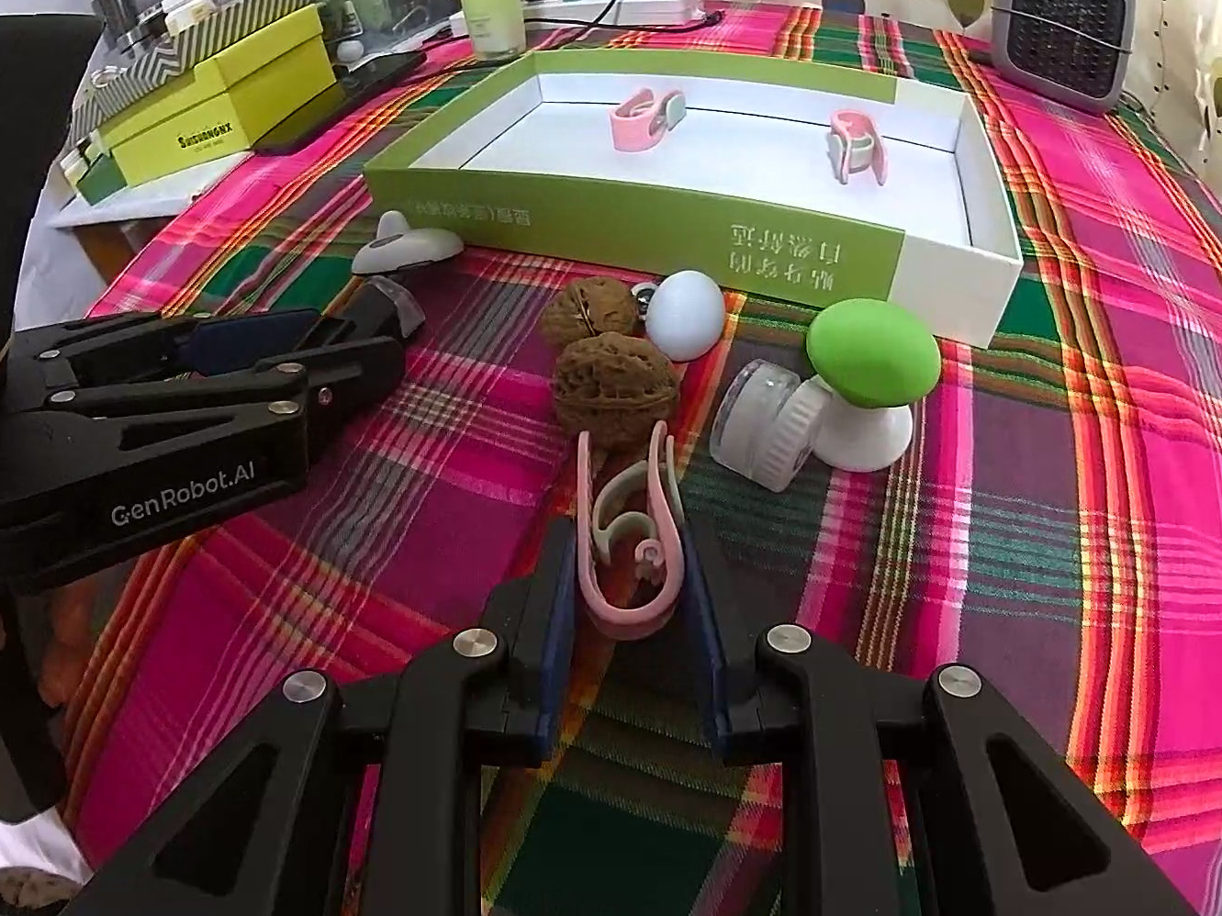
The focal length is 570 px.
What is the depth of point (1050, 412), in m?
0.135
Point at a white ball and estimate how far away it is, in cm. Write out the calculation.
Position in the image: (686, 308)
Opposite edges: (657, 288), (715, 342)
Span in the image = √((715 − 657)² + (342 − 288)²) = 79 px
Real span ≈ 2.2 cm
Depth = focal length × real span ÷ span in the image = 570 × 2.2 ÷ 79 = 15.9 cm
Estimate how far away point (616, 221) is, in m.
0.176
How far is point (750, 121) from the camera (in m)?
0.260
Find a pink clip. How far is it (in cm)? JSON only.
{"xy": [645, 117], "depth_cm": 23.7}
